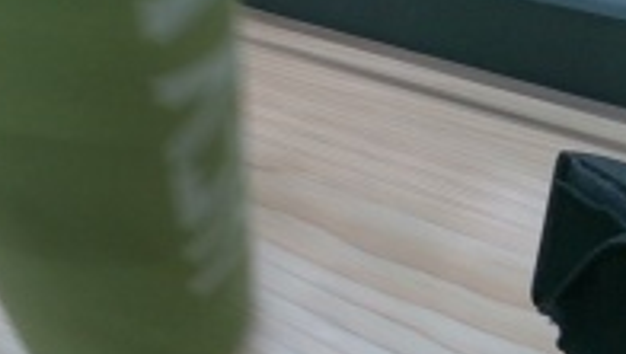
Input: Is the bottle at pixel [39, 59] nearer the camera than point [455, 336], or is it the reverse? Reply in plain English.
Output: Of the two, the bottle at pixel [39, 59] and point [455, 336], the one nearest the camera is the bottle at pixel [39, 59].
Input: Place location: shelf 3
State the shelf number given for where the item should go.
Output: Shelf 3
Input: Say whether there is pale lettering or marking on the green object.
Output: Yes, there is.
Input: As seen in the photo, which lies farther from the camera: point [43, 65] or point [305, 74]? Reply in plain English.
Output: Of point [43, 65] and point [305, 74], the more remote from the camera is point [305, 74].
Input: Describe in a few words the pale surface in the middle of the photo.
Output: Light, wood-grained surface
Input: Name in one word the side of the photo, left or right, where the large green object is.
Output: Left
